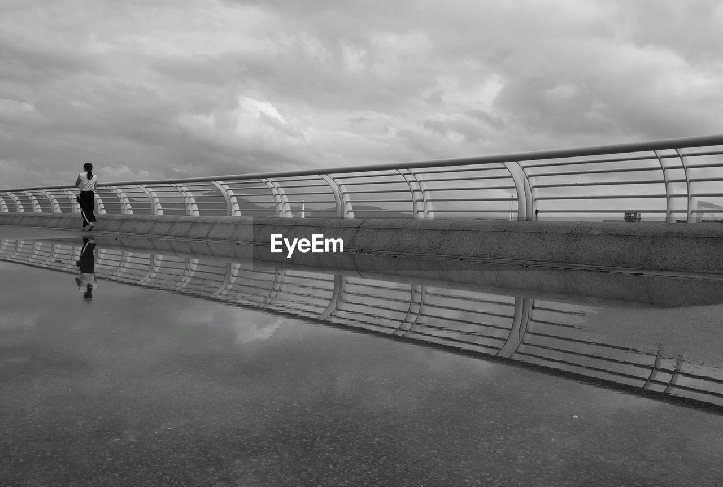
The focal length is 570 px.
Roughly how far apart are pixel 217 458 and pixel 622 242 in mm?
7098

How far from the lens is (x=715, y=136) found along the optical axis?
6785mm

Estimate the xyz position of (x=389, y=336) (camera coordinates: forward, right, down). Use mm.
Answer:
(3574, 175, 583)

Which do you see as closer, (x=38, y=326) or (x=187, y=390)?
(x=187, y=390)

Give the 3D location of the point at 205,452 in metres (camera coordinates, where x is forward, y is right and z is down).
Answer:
(1.81, -0.50, 0.67)

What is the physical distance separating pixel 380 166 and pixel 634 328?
22.7ft

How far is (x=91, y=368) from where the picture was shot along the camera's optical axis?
2.72 meters

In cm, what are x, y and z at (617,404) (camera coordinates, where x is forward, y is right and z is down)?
(233, 105, 66)

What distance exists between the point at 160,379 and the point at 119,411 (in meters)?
0.41

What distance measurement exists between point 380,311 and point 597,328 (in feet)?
5.19

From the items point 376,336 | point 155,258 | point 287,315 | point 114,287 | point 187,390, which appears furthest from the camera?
point 155,258

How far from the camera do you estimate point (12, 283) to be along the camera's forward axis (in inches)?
228

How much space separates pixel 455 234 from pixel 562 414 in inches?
283

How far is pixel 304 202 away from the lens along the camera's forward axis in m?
12.3

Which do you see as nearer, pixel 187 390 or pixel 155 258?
pixel 187 390

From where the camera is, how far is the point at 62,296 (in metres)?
5.00

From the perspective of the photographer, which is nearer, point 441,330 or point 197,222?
point 441,330

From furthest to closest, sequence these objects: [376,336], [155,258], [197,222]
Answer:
[197,222]
[155,258]
[376,336]

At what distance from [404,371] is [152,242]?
39.2 ft

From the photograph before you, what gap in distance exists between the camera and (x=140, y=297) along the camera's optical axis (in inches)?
197

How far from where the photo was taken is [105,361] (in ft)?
9.32

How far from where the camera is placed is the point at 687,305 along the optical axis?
484cm

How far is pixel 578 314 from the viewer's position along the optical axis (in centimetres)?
440
